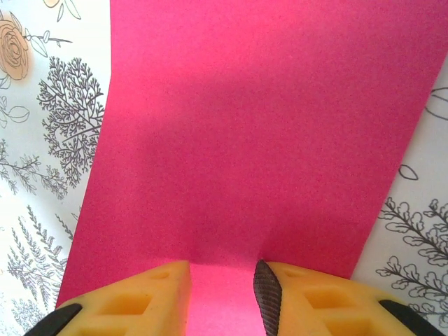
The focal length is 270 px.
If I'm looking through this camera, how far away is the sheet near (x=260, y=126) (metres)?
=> Around 0.078 m.
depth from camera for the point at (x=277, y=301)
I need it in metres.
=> Around 0.072 m.
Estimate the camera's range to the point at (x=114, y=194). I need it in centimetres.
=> Around 11.5 cm.
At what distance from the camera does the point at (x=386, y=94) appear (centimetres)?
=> Around 6.1 cm.
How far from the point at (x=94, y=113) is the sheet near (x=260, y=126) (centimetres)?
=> Around 7.2 cm.
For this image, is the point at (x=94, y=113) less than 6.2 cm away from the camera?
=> No.
